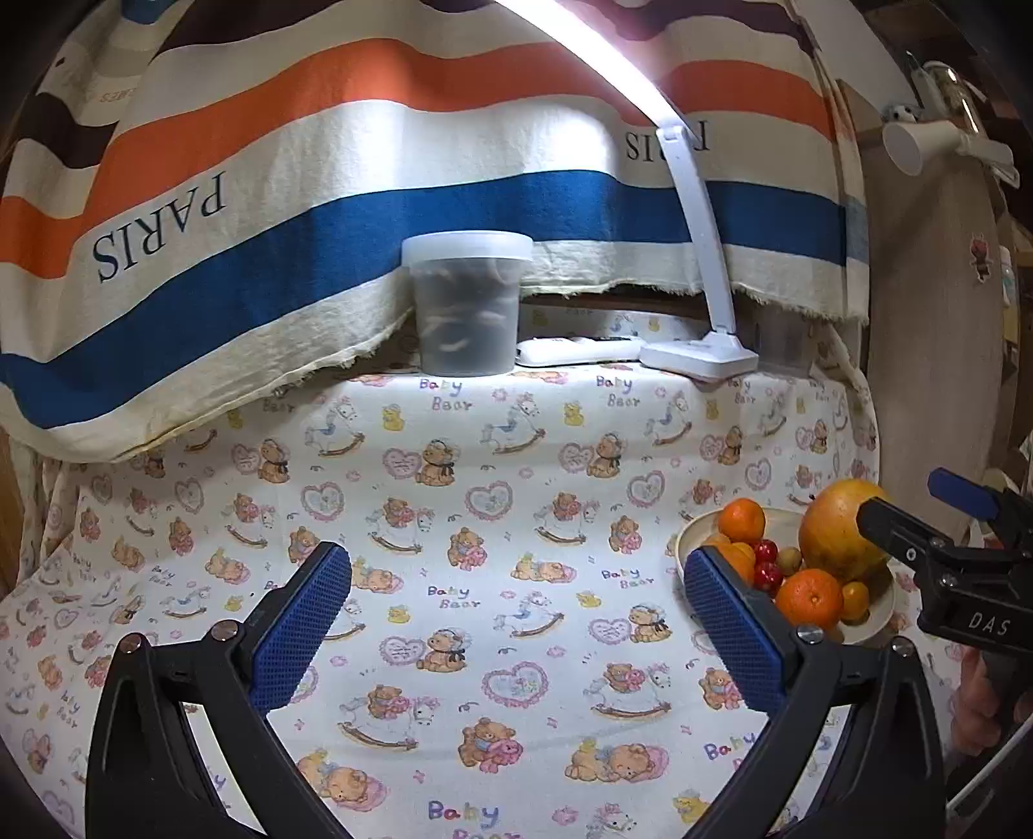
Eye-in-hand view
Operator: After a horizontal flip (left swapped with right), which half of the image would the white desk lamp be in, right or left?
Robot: Left.
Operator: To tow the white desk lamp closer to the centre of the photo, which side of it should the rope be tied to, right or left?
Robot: Left.
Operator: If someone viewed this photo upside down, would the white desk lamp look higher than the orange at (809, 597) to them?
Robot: No.
